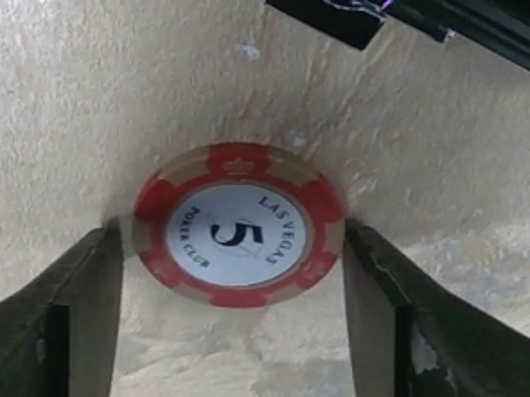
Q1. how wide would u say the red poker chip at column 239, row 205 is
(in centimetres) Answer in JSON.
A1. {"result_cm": 4}

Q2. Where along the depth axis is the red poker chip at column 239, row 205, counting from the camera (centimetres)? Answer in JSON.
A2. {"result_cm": 14}

